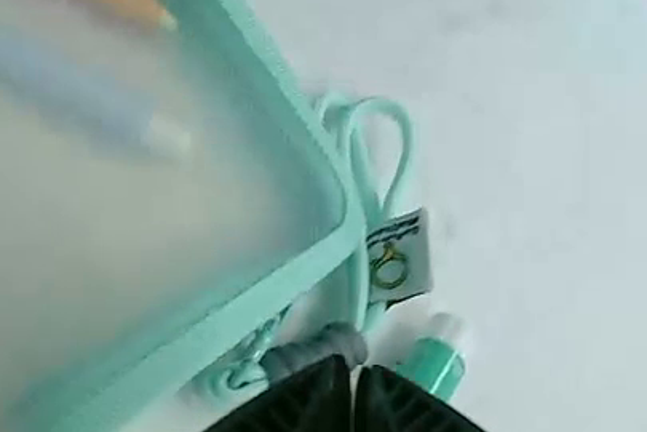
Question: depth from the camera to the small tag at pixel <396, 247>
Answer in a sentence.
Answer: Relative to the camera, the small tag at pixel <396, 247> sits at a depth of 9.7 inches.

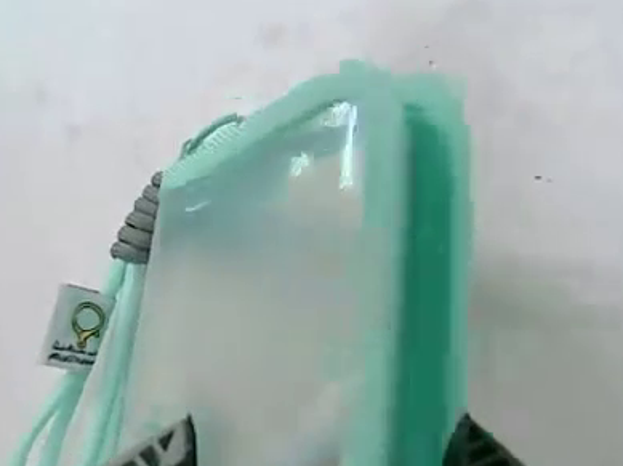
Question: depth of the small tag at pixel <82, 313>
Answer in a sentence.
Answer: Relative to the camera, the small tag at pixel <82, 313> sits at a depth of 10.1 inches.

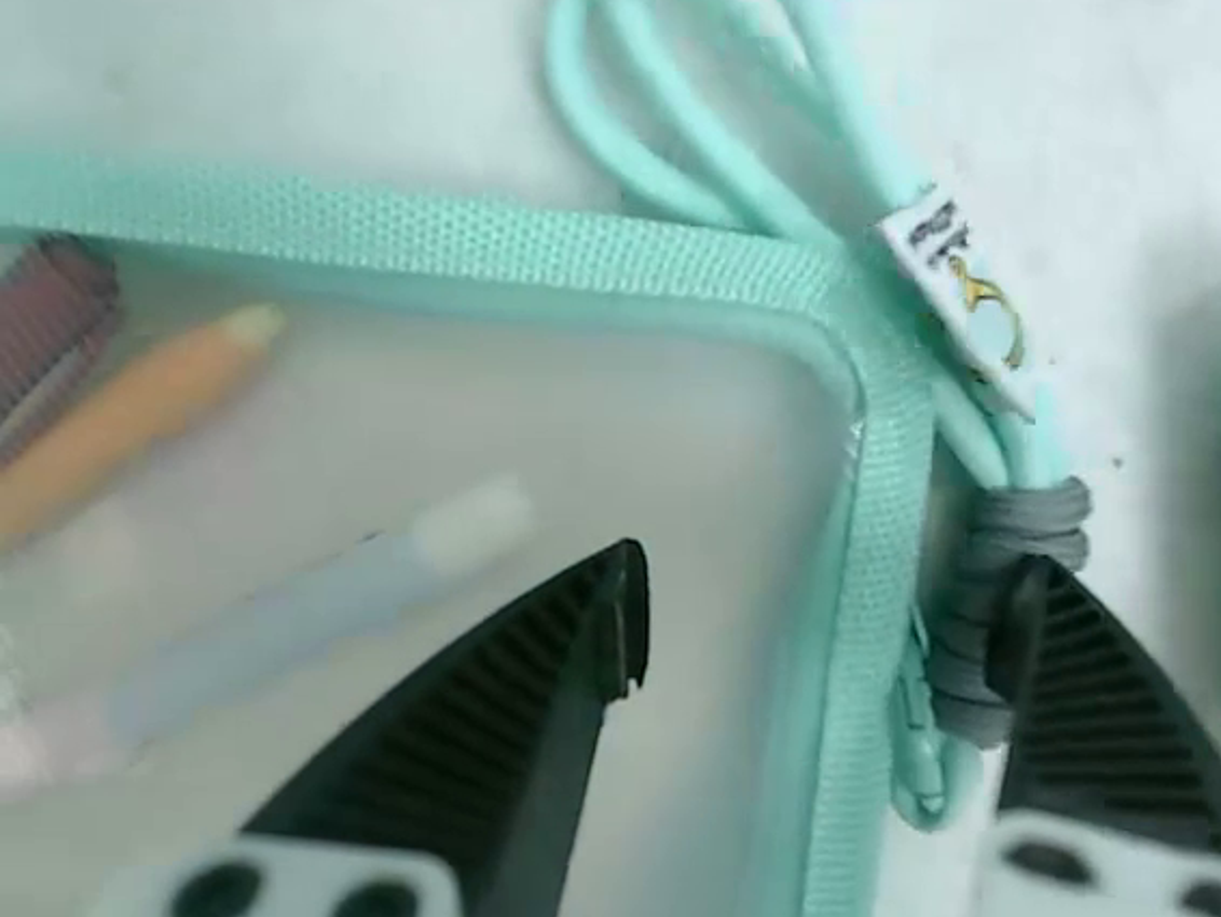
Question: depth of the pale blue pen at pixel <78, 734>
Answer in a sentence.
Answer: Relative to the camera, the pale blue pen at pixel <78, 734> sits at a depth of 6.3 inches.

